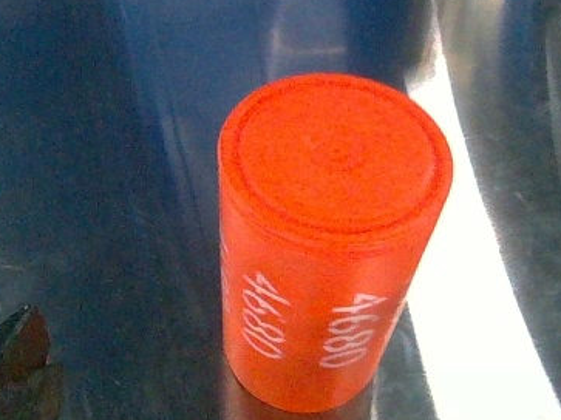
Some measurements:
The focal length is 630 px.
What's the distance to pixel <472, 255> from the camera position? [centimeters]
22.0 centimeters
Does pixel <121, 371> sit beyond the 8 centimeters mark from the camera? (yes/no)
yes
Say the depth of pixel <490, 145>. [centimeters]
25.8 centimeters
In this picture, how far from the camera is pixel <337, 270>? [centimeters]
12.1 centimeters
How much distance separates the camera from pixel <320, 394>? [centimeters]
16.8 centimeters
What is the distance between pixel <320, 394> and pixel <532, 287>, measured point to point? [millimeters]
89 millimeters
